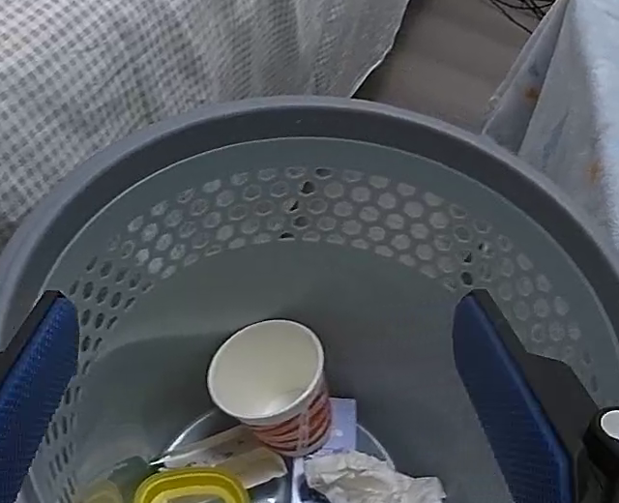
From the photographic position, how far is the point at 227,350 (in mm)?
372

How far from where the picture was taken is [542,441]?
3.15 inches

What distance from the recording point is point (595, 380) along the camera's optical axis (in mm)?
240

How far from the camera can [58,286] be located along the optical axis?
0.741 ft

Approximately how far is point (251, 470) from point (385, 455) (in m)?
0.10

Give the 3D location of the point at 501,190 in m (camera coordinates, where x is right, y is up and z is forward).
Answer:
(0.093, 0.028, 0.276)

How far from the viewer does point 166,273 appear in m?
0.31

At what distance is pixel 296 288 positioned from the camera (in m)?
0.36

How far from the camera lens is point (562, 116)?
1.451 feet

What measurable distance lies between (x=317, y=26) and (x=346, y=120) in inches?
11.19

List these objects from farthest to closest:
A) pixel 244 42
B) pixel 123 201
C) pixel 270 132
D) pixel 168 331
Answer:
pixel 244 42 → pixel 168 331 → pixel 270 132 → pixel 123 201

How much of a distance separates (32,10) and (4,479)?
22.9cm

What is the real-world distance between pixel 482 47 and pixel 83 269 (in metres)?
1.18

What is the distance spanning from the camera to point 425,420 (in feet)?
1.30

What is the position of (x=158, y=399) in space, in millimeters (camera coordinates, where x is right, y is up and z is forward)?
(-91, -93, 352)

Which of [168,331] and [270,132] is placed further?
[168,331]

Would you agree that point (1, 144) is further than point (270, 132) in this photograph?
No

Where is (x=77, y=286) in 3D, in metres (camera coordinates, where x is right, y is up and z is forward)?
(-0.099, -0.017, 0.243)

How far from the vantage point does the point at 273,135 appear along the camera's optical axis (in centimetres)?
28.3

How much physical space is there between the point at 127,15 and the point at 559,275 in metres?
0.25

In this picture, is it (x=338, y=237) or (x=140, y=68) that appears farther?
(x=338, y=237)

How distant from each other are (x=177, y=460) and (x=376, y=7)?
2.062 feet

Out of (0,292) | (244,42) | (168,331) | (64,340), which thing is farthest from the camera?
(244,42)
